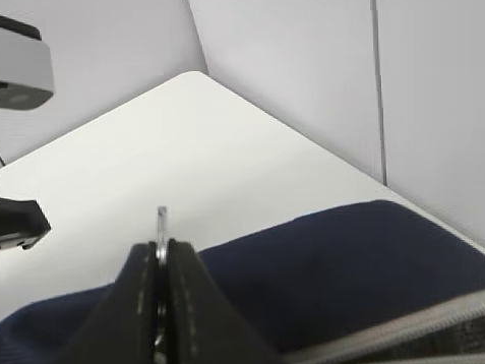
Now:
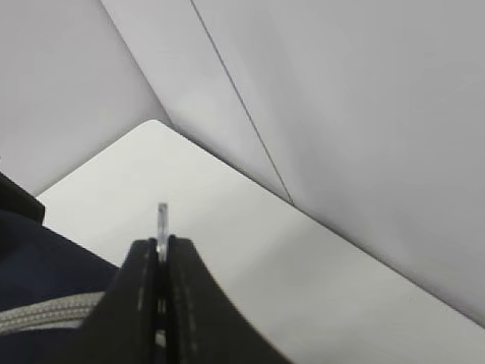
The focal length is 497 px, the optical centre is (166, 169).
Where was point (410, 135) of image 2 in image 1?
out of view
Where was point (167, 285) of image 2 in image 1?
on the gripper
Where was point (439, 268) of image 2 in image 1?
out of view
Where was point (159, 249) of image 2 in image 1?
on the gripper
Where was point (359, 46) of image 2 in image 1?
out of view
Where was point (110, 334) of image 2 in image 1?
on the gripper
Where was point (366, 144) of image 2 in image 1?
out of view
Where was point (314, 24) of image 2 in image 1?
out of view
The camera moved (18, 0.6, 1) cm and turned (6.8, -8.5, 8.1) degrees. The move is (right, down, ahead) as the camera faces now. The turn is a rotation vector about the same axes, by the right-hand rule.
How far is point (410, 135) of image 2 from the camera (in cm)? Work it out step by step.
In image 1: out of view, so can't triangulate
Depth ≈ 22.6 cm
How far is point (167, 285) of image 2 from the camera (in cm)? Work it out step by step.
In image 1: it moves with the camera, so can't triangulate
Depth ≈ 10.0 cm
